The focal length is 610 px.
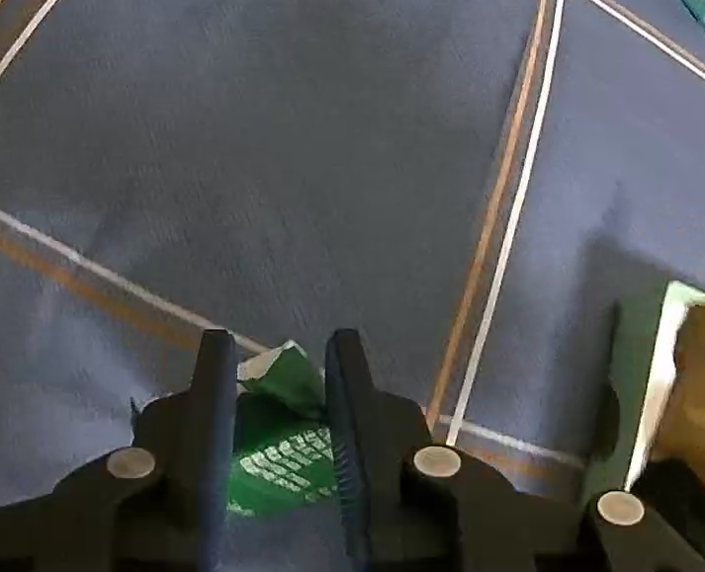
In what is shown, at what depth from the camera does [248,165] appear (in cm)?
20.1

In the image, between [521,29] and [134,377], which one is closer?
[134,377]

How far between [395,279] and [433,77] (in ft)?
0.279

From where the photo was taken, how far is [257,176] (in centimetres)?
20.1

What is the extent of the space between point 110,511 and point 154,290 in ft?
0.404

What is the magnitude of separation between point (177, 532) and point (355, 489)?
0.079ft

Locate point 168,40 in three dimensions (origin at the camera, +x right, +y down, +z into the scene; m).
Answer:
(-0.067, -0.089, 0.202)

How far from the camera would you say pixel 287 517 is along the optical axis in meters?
0.181

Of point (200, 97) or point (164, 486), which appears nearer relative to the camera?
point (164, 486)

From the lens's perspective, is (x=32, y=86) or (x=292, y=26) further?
(x=292, y=26)

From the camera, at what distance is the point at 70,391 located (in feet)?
0.553

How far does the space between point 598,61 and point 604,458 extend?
18.1 centimetres

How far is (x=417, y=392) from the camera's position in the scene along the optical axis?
0.666 feet

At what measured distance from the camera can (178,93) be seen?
199mm

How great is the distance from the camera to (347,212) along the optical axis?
0.684 ft

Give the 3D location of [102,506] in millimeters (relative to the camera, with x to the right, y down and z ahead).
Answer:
(-30, 29, 68)

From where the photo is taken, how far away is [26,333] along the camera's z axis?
16.8 centimetres
